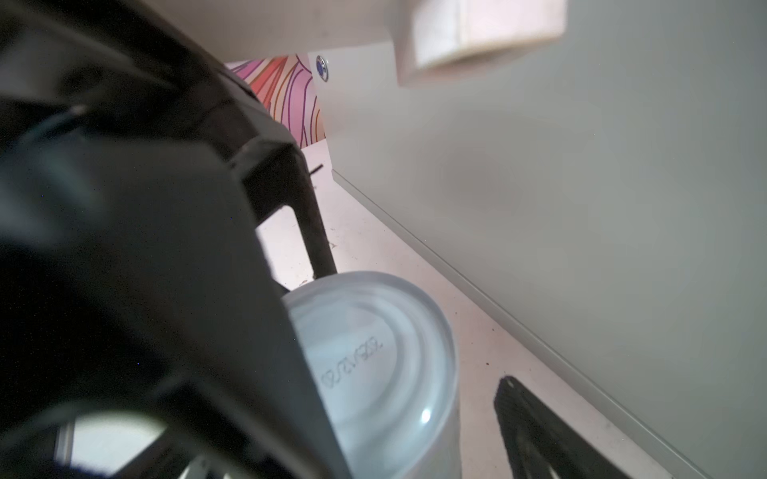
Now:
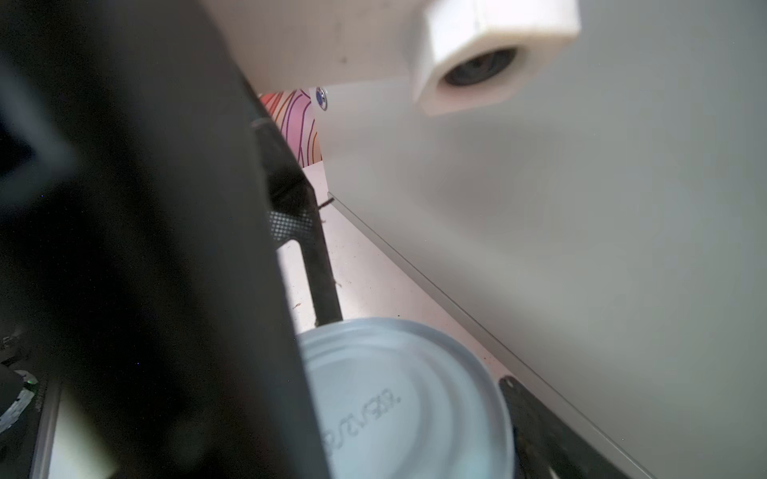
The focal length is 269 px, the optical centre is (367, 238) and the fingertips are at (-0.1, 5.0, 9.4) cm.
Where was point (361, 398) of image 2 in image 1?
[353, 343]
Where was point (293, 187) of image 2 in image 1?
[281, 155]
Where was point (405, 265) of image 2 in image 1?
[404, 233]
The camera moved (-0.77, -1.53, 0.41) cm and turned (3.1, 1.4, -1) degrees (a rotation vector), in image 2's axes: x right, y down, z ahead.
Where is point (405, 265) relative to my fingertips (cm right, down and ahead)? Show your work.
Match in image 1: (404, 233)
Lens distortion: small, but non-square pixels can throw off triangulation
Estimated depth ≈ 34.6 cm
Right of the camera ≈ 4.9 cm
Down from the camera ≈ 3.3 cm
From the fingertips = (right, down, depth) - fingertips = (4.9, 3.3, 34.6) - (-0.1, 5.0, 9.4) = (5.0, -1.7, 25.2) cm
If I closed now, would that point be between the fingertips? no
